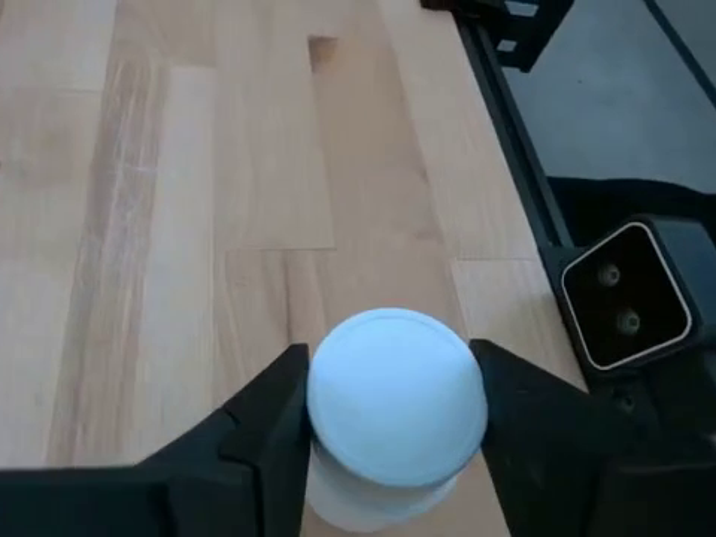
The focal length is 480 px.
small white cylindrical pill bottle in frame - Yes.
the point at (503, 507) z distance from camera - 8.7cm.
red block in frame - No.
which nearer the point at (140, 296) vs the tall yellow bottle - Tall yellow bottle not found.
